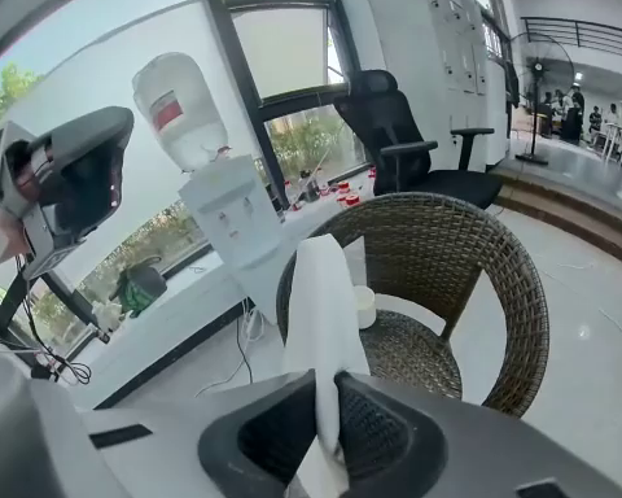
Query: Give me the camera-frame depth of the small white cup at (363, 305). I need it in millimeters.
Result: 464 millimeters
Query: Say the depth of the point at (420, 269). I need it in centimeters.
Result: 41.4 centimeters
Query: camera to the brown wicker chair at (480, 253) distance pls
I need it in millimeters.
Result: 293 millimeters
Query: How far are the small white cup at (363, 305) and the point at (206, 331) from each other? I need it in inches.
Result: 45.5 inches
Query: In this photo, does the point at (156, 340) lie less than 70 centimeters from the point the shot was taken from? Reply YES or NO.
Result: NO
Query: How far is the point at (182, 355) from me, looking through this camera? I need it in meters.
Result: 1.089 meters
